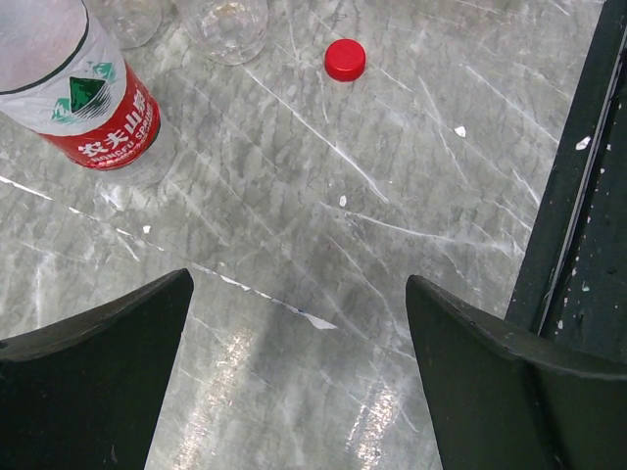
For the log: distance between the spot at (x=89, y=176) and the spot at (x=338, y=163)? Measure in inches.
Approximately 7.3 in
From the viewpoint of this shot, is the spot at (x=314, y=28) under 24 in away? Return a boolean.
True
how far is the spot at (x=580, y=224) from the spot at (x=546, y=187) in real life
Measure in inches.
Approximately 1.4 in
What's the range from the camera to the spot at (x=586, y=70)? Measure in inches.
Approximately 12.0 in
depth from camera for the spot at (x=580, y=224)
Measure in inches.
Approximately 10.9 in
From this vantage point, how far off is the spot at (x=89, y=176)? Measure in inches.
Approximately 11.1 in
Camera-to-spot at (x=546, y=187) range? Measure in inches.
Approximately 11.1 in
